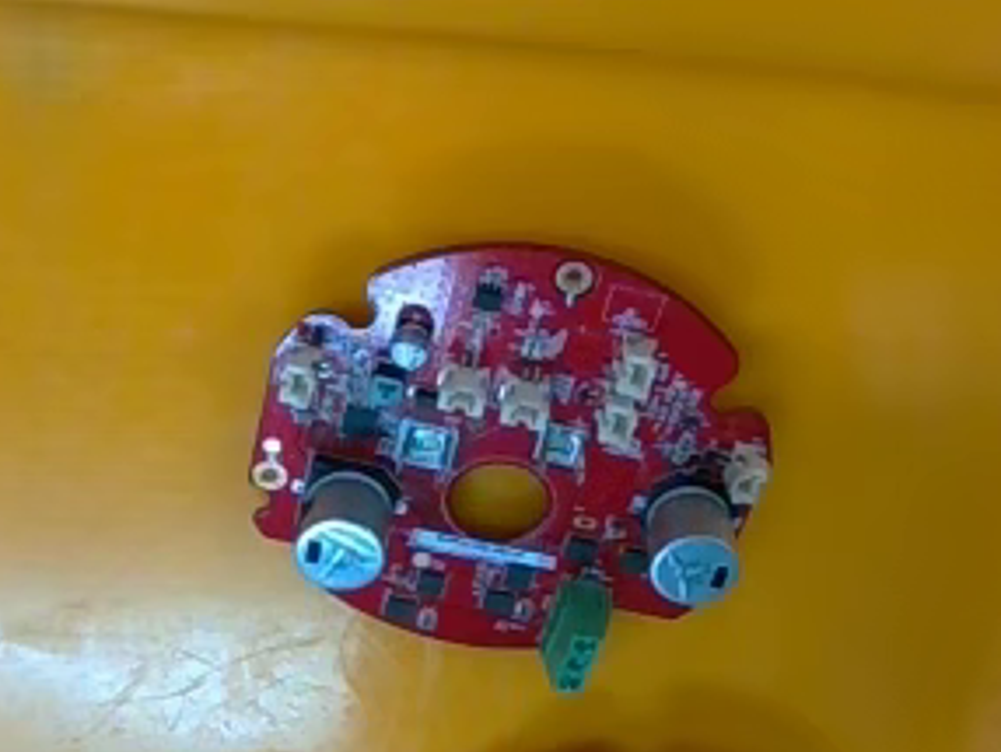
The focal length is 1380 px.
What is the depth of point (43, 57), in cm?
22.8
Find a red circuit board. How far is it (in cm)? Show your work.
Location: (547, 355)
Opposite edges: (257, 445), (768, 445)
Apparent size = 768 - 257 = 511 px
True size: about 9.3 cm
Depth = focal length * true size / apparent size = 1380 * 9.3 / 511 = 25.1 cm
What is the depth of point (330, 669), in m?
0.278
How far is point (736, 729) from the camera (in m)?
0.289
